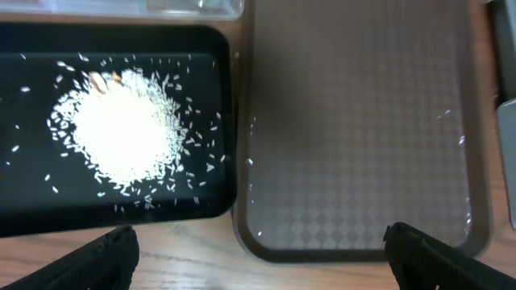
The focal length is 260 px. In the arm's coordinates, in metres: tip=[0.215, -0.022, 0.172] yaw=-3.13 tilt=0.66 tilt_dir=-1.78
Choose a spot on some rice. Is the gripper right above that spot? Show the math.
Rice: at (120, 133)
Where the gripper would land: (229, 210)
Offset right in the picture ~ -0.112 m
Offset up in the picture ~ 0.077 m
Picture right, in the arm's axes = (cos(yaw), sin(yaw)) = (cos(-3.13), sin(-3.13)) = (-1.000, -0.012)
Picture up, in the arm's axes = (-sin(yaw), cos(yaw)) = (0.012, -1.000)
Move = offset right * picture right + offset up * picture up = -0.112 * (-1.000, -0.012) + 0.077 * (0.012, -1.000) = (0.113, -0.076) m
Goal = tip + move = (0.215, -0.022) + (0.113, -0.076) = (0.328, -0.098) m
Length of the move = sqrt(0.113**2 + (-0.076)**2) = 0.136 m
Lined up (within 0.02 m)? 0.136 >= 0.02, so no
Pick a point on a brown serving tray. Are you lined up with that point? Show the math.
Brown serving tray: at (355, 241)
Where the gripper would land: (229, 210)
Offset right in the picture ~ 0.138 m
Offset up in the picture ~ -0.034 m
Picture right, in the arm's axes = (cos(yaw), sin(yaw)) = (cos(-3.13), sin(-3.13)) = (-1.000, -0.012)
Picture up, in the arm's axes = (-sin(yaw), cos(yaw)) = (0.012, -1.000)
Move = offset right * picture right + offset up * picture up = 0.138 * (-1.000, -0.012) + (-0.034) * (0.012, -1.000) = (-0.138, 0.032) m
Goal = tip + move = (0.215, -0.022) + (-0.138, 0.032) = (0.077, 0.010) m
Length of the move = sqrt((-0.138)**2 + 0.032**2) = 0.142 m
Lined up (within 0.02 m)? 0.142 >= 0.02, so no
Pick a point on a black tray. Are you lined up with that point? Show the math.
Black tray: at (31, 218)
Where the gripper would land: (229, 210)
Offset right in the picture ~ -0.183 m
Offset up in the picture ~ -0.007 m
Picture right, in the arm's axes = (cos(yaw), sin(yaw)) = (cos(-3.13), sin(-3.13)) = (-1.000, -0.012)
Picture up, in the arm's axes = (-sin(yaw), cos(yaw)) = (0.012, -1.000)
Move = offset right * picture right + offset up * picture up = -0.183 * (-1.000, -0.012) + (-0.007) * (0.012, -1.000) = (0.183, 0.009) m
Goal = tip + move = (0.215, -0.022) + (0.183, 0.009) = (0.398, -0.013) m
Length of the move = sqrt(0.183**2 + 0.009**2) = 0.183 m
Lined up (within 0.02 m)? 0.183 >= 0.02, so no
